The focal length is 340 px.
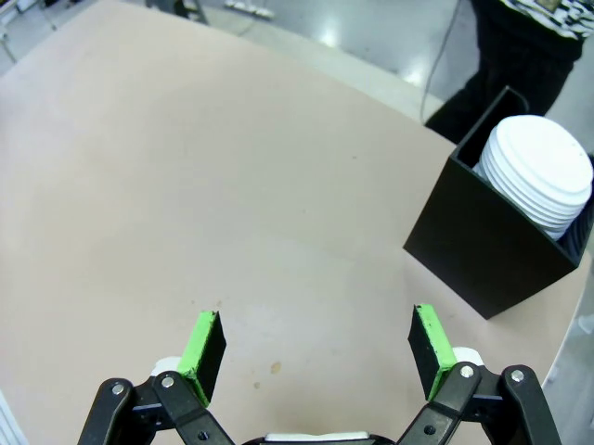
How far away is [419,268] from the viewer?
12.15 inches

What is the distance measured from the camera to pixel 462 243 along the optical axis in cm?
24.0

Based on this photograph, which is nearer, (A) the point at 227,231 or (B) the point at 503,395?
(B) the point at 503,395

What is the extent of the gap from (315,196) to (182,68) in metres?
0.318

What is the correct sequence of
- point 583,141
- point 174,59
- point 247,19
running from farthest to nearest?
point 247,19 → point 583,141 → point 174,59

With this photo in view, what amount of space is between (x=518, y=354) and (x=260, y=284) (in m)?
0.263

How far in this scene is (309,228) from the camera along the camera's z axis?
334mm

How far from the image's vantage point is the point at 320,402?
0.861ft

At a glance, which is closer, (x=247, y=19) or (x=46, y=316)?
(x=46, y=316)

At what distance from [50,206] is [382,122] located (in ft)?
1.479

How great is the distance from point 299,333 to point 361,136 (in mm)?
232

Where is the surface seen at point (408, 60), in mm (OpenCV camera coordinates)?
(660, -1003, 1757)

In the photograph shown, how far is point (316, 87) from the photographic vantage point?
0.422 meters

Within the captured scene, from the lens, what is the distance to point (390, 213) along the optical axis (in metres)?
0.336

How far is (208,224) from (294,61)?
27.6 cm

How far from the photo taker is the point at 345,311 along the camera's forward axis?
29.6cm

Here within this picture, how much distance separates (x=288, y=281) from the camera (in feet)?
1.023

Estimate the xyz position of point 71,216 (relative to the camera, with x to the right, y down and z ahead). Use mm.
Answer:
(-287, -17, 362)

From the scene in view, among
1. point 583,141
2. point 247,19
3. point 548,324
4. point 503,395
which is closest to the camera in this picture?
point 503,395

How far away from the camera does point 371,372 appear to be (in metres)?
0.271

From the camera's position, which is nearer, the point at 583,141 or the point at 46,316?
the point at 46,316

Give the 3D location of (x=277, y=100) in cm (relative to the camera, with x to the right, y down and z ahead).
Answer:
(-2.5, -16.7, 41.5)

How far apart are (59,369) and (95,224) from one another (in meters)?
0.175
